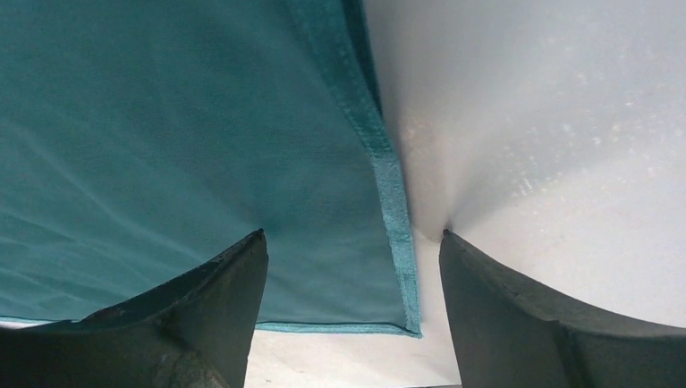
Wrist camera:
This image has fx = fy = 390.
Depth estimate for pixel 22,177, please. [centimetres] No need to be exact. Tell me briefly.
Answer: The camera is separated from pixel 22,177 by 15cm.
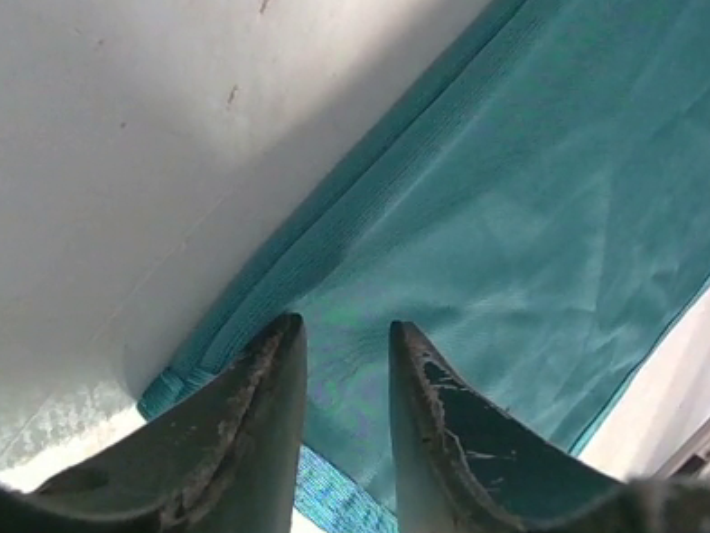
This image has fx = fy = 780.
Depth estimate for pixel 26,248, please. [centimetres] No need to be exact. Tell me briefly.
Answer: The camera is separated from pixel 26,248 by 10cm.
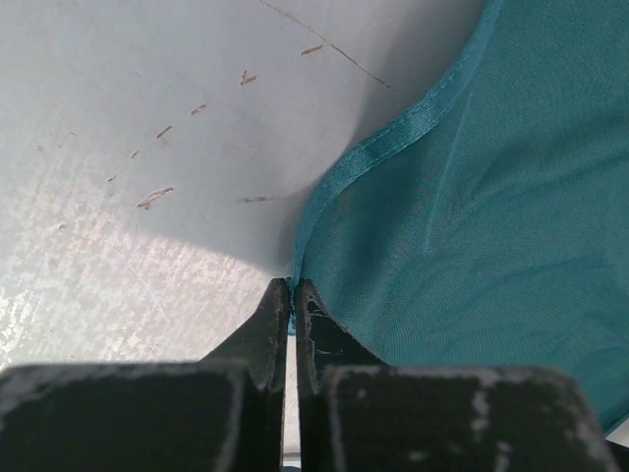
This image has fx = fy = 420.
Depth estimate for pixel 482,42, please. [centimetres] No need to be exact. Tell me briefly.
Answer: The camera is separated from pixel 482,42 by 13cm.
